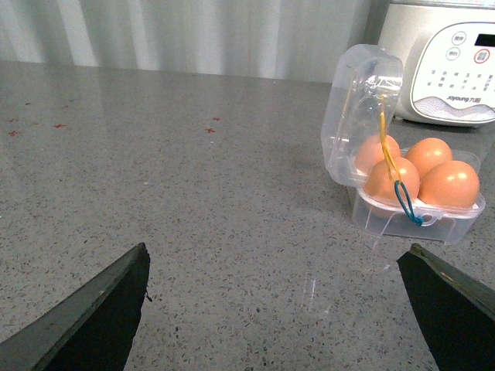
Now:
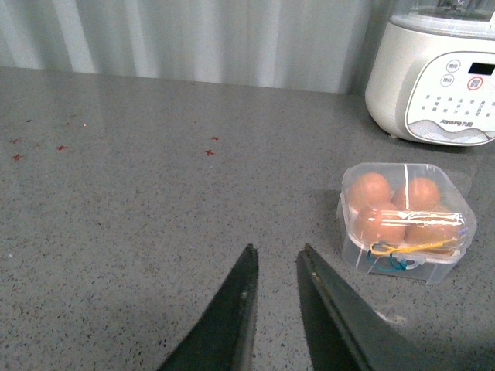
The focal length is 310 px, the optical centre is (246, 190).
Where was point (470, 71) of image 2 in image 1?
[477, 43]
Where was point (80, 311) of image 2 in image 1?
[70, 267]
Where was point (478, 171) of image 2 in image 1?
[488, 148]
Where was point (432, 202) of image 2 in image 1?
[445, 160]
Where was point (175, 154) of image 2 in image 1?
[176, 131]
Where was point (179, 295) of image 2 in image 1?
[176, 253]
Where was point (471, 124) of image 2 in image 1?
[479, 100]
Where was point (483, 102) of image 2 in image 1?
[490, 76]
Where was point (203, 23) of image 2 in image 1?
[204, 14]
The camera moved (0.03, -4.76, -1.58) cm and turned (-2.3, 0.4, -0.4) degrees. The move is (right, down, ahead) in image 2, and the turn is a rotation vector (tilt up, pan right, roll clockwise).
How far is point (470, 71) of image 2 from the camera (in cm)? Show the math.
In image 1: (477, 43)
Lens distortion: small
With the camera's turn undone = (477, 43) rotated by (2.3, -0.4, 0.4) degrees = (479, 30)
Shift in y = 30 - 71 = -41 px
Pixels from centre = 30 - 190 = -160 px
Depth = (focal length * move down - pixels from centre * move ahead) / shift = (310 * (-4.76) - (-160) * (-1.58)) / (-41) = (-1475.6 - 252.8) / (-41) = -1728.4 / (-41) = 42.2 cm
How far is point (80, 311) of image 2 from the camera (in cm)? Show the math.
In image 1: (70, 267)
Lens distortion: small
With the camera's turn undone = (70, 267) rotated by (2.3, -0.4, 0.4) degrees = (68, 253)
Shift in y = 253 - 311 = -58 px
Pixels from centre = 253 - 190 = 63 px
Depth = (focal length * move down - pixels from centre * move ahead) / shift = (310 * (-4.76) - 63 * (-1.58)) / (-58) = (-1475.6 - (-99.54)) / (-58) = -1376.06 / (-58) = 23.7 cm
